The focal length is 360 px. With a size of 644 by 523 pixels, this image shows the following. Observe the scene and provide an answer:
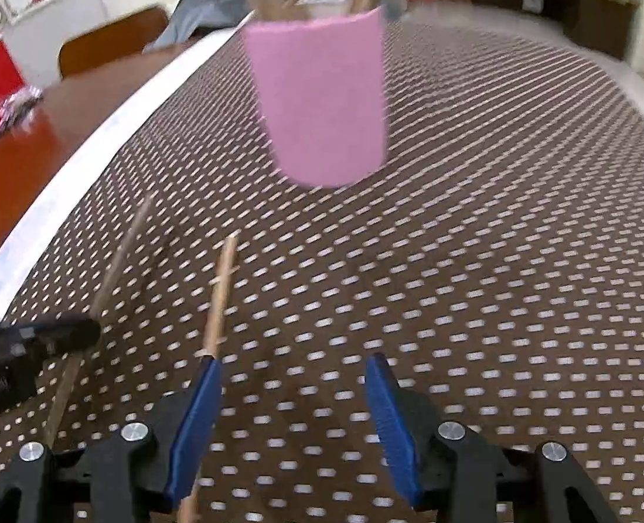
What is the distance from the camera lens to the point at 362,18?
0.154 meters

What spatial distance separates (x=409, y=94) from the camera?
1.044 ft

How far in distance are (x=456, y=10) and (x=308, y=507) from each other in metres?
4.044

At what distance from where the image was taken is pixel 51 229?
258 mm

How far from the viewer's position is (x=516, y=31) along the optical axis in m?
2.445

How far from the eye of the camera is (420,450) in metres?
0.075

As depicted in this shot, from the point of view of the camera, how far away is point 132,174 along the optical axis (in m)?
0.288

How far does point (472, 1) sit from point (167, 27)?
4.076 m

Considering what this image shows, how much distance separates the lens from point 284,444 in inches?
5.75

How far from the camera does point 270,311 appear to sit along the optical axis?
7.49 inches

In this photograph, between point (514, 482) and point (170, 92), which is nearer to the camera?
point (514, 482)

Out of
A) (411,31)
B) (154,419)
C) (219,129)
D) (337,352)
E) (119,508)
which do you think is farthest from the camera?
(411,31)

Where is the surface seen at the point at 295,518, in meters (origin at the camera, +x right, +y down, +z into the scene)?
(-0.009, 0.108, 0.126)

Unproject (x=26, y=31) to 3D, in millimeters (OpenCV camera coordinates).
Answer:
(-913, -762, 688)

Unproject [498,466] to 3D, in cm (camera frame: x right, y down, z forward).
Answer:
(4.3, 4.7, 6.8)

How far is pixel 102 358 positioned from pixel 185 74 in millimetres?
405

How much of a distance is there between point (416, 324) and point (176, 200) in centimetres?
19.1

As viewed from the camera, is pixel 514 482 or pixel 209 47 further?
pixel 209 47

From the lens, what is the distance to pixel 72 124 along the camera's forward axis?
0.408m

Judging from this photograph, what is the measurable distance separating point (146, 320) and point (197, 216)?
0.083 m

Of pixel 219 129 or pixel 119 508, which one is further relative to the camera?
pixel 219 129

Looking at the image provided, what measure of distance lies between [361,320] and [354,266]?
1.33 inches

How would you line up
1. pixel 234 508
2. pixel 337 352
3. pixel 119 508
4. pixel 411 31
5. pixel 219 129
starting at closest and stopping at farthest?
pixel 119 508
pixel 234 508
pixel 337 352
pixel 219 129
pixel 411 31
